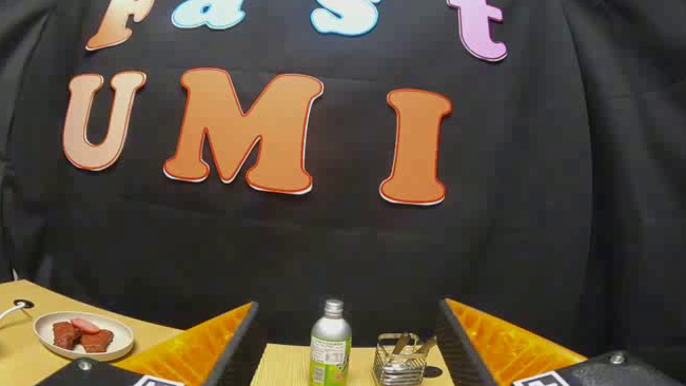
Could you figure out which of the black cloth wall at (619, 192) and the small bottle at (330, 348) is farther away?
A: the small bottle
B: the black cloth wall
B
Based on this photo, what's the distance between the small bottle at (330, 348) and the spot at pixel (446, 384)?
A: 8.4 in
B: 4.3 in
A
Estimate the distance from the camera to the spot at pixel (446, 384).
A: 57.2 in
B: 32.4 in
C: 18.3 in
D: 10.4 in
C
